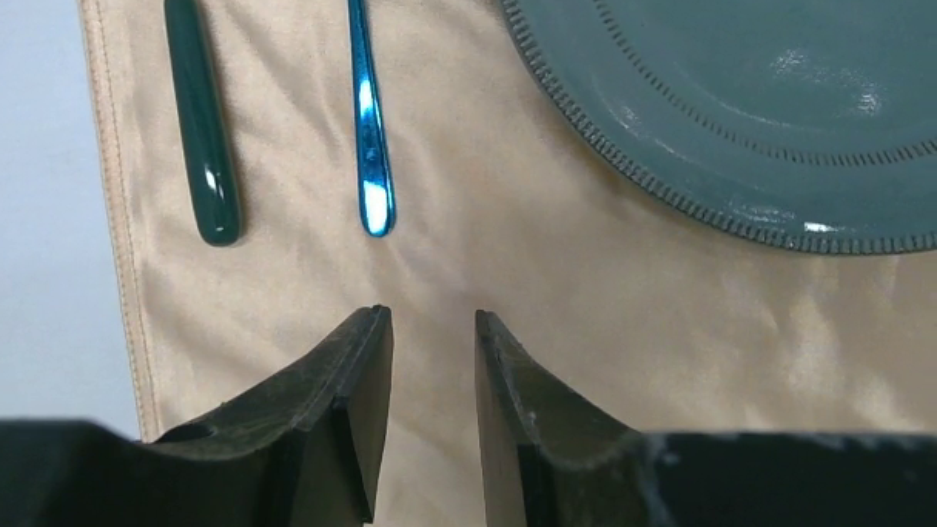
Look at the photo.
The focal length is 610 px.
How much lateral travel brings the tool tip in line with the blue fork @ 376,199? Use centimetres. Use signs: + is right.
-2.0
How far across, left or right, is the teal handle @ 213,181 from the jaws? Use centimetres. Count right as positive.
-7.2
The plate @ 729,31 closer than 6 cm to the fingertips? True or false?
False.
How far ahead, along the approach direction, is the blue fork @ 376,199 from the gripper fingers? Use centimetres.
5.6
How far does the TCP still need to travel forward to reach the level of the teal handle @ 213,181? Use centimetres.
5.6
